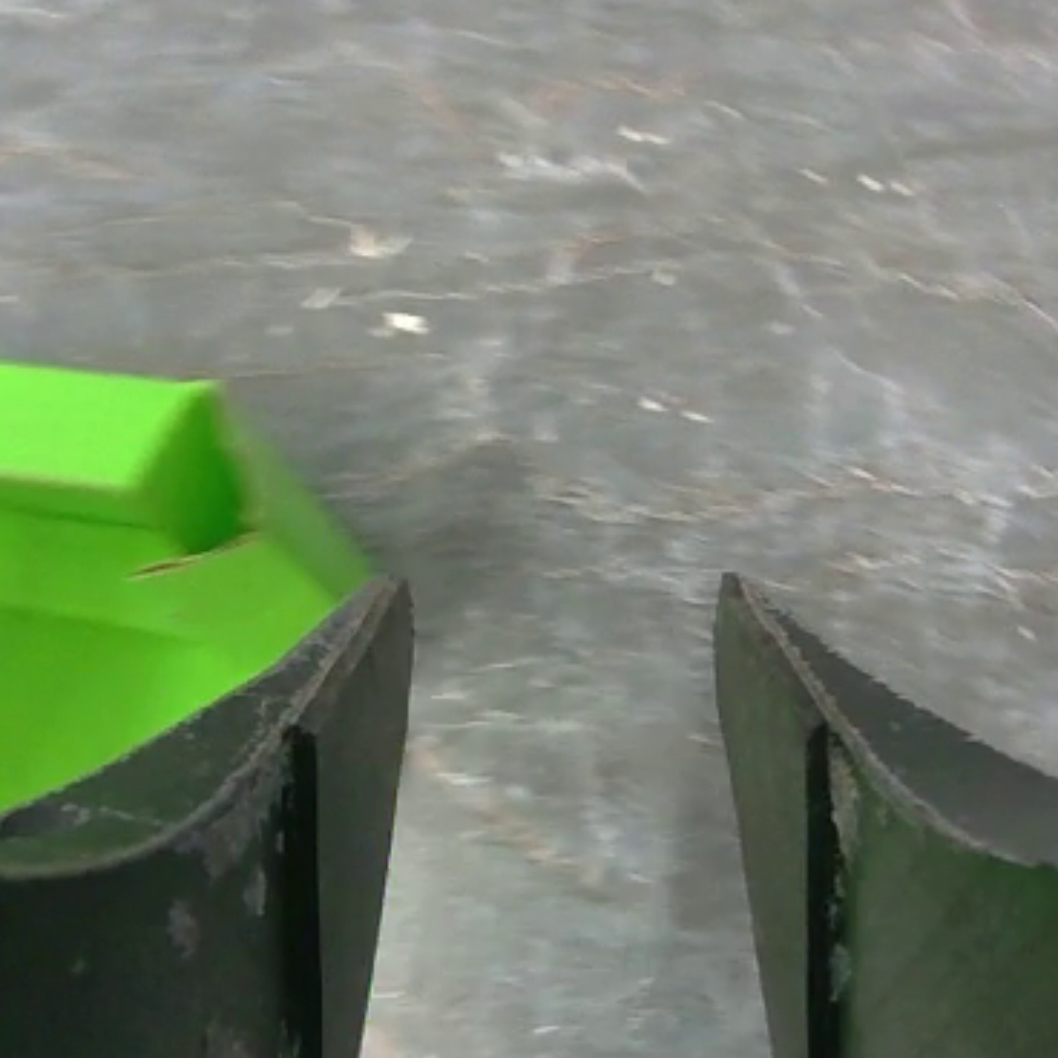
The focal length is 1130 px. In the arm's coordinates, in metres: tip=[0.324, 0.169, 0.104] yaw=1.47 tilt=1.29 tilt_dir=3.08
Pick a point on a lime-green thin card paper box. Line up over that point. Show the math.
Lime-green thin card paper box: pixel (53, 559)
Where the gripper would land: (623, 727)
Offset right in the picture ≈ -0.131 m
Offset up in the picture ≈ 0.042 m
Picture right, in the arm's axes = (cos(yaw), sin(yaw)) = (cos(1.47), sin(1.47)) = (0.101, 0.995)
Picture up, in the arm's axes = (-sin(yaw), cos(yaw)) = (-0.995, 0.101)
Move = offset right · picture right + offset up · picture up = -0.131 · (0.101, 0.995) + 0.042 · (-0.995, 0.101) = (-0.055, -0.126) m
Goal = tip + move = (0.324, 0.169) + (-0.055, -0.126) = (0.269, 0.043) m
Length of the move = √((-0.055)² + (-0.126)²) = 0.137 m
Lined up to begin with (within 0.02 m)? 0.137 ≥ 0.02, so no
